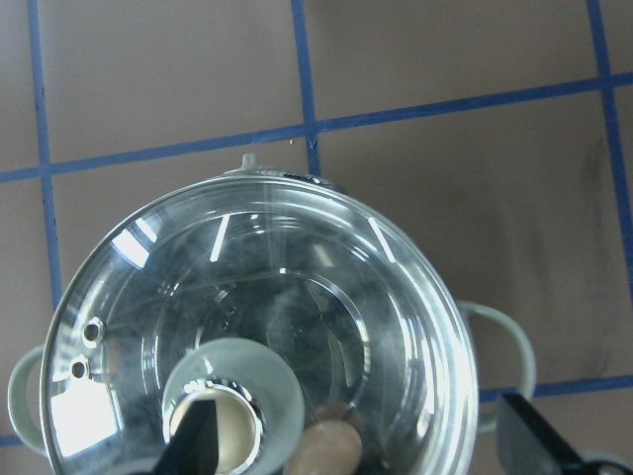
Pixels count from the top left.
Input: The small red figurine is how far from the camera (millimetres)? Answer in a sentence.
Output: This photo doesn't show any small red figurine.
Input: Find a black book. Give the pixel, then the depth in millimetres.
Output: I'd need a view that shows the black book, and this one doesn't.
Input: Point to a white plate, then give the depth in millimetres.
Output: This photo doesn't show any white plate.
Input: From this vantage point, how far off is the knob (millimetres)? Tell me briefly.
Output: About 198 millimetres from the camera.
